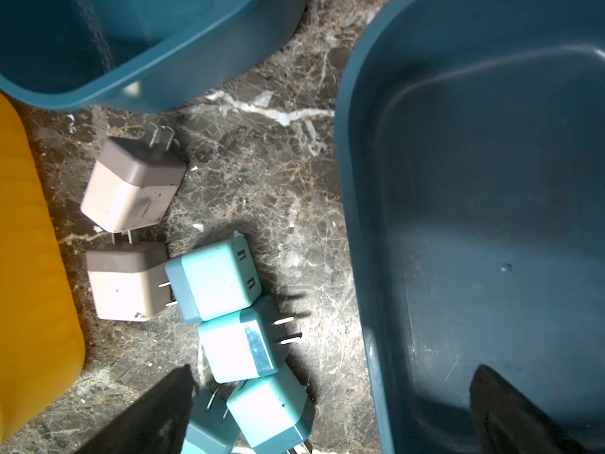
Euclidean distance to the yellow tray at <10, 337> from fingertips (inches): 8.0
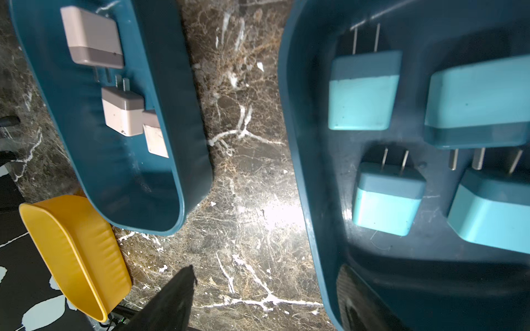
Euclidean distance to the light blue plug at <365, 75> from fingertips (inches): 5.1
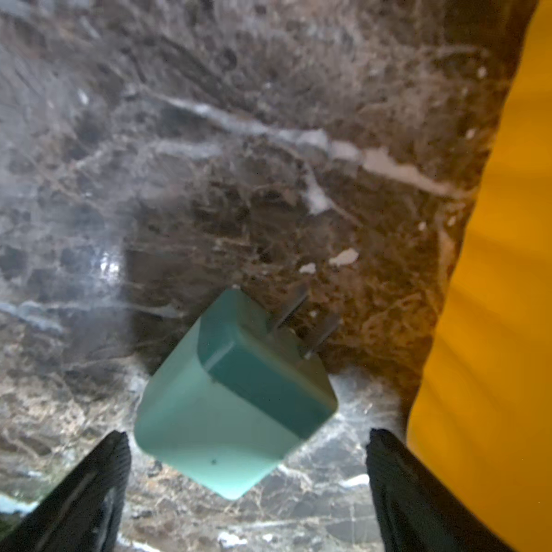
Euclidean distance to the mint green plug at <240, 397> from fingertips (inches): 1.1
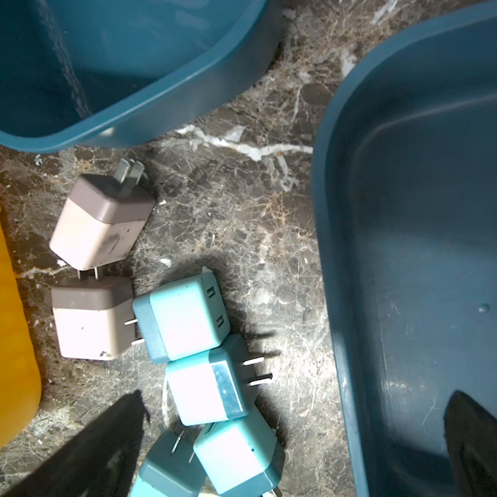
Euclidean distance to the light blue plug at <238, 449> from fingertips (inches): 4.4
